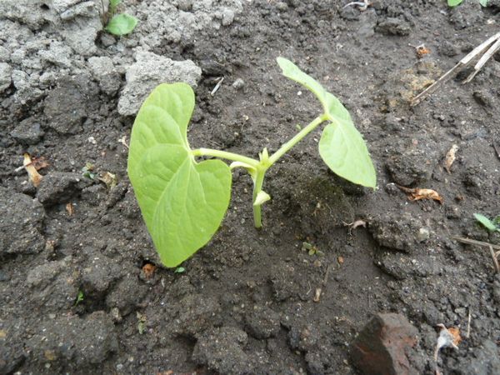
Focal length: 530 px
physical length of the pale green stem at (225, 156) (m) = 0.035
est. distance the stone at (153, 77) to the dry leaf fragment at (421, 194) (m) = 0.206
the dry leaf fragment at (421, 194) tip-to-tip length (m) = 0.031
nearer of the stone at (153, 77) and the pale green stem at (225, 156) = pale green stem
